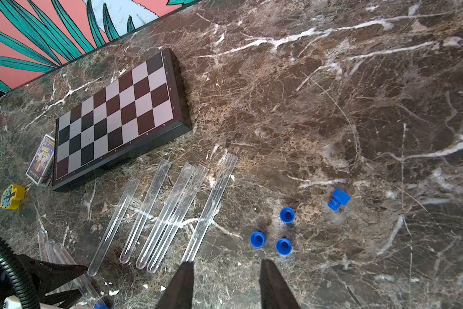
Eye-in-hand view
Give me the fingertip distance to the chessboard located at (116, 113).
338 mm
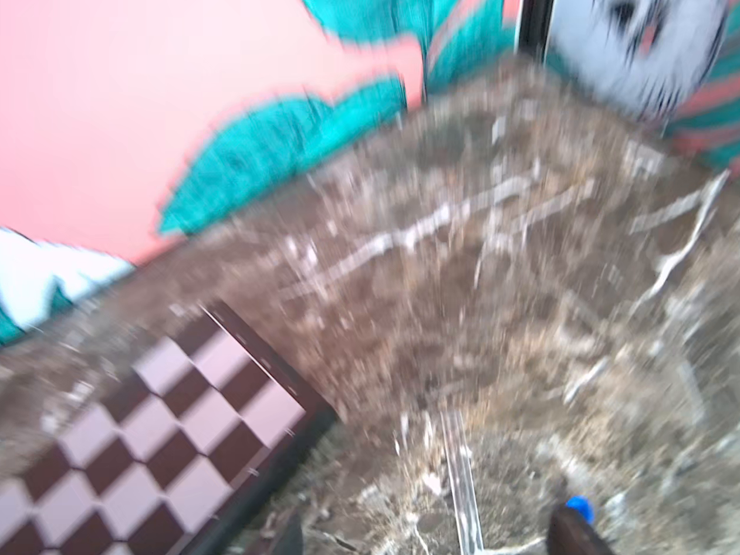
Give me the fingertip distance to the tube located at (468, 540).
194 mm
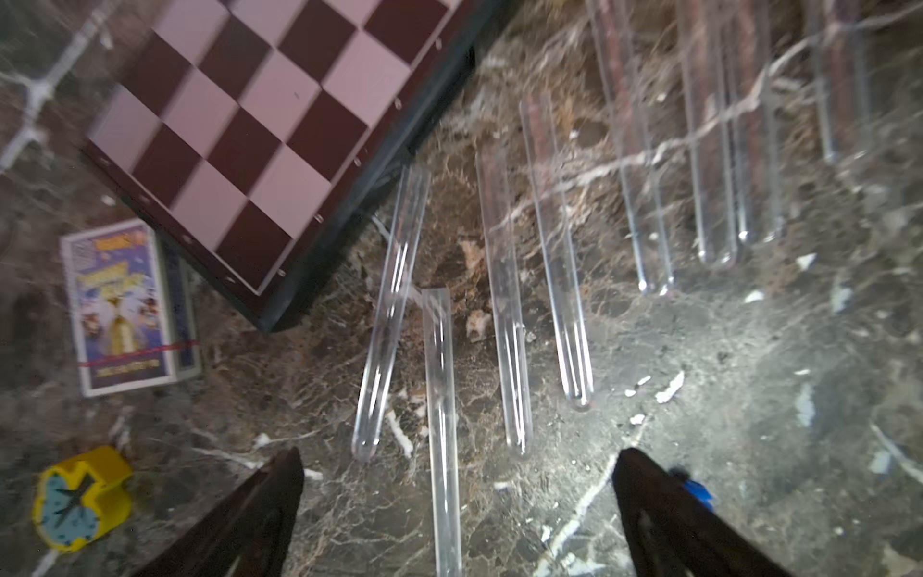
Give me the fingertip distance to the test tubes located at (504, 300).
93 mm
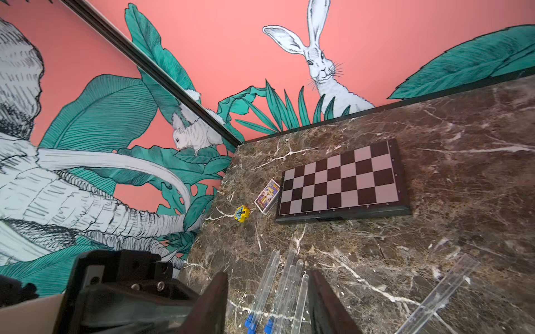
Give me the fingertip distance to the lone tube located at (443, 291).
309 mm
